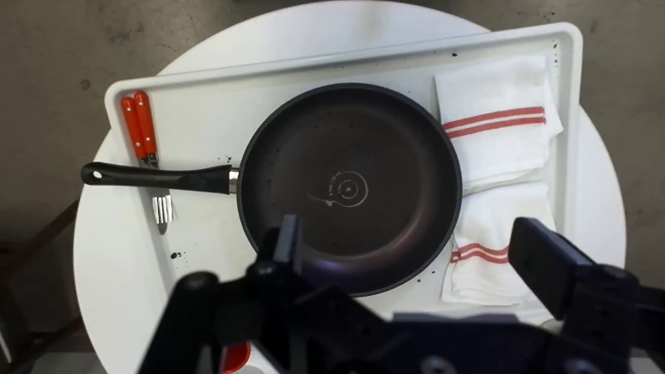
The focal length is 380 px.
In camera coordinates, the tray at pixel (202, 122) has a depth of 55 cm.
From the cup at pixel (236, 357) to the tray at pixel (202, 122) it is 36 cm.
The cup at pixel (236, 357) sits 59 cm from the camera.
Between pixel (45, 128) and pixel (587, 290), the one that lies farther from the camera is pixel (45, 128).
The camera is separated from pixel (71, 85) by 124 cm.
Of pixel (259, 184) and pixel (528, 309), the one with the larger depth is pixel (528, 309).
The camera sees pixel (639, 168) at a depth of 134 cm.
